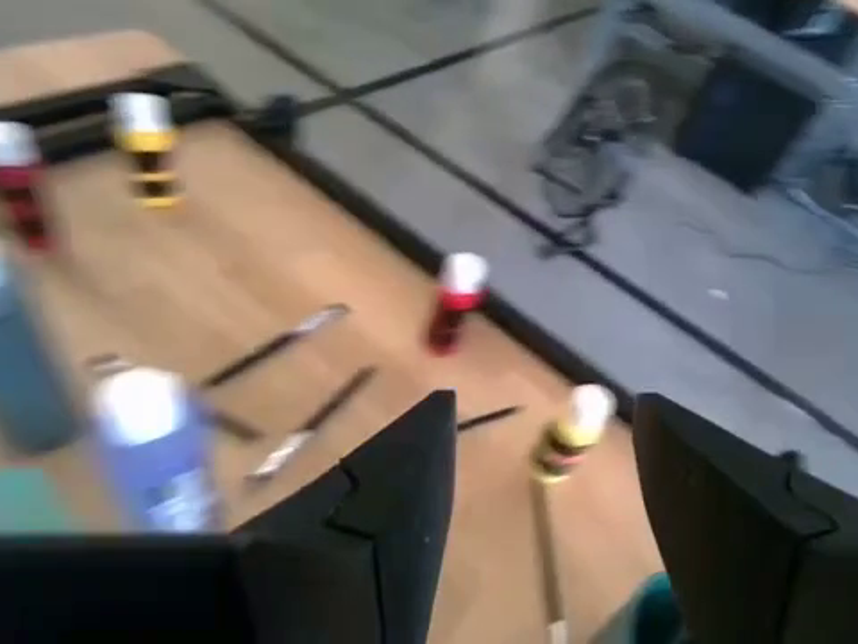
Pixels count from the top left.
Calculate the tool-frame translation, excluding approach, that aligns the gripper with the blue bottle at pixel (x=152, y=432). left: 165mm, down: 83mm
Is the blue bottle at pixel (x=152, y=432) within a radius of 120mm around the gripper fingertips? no
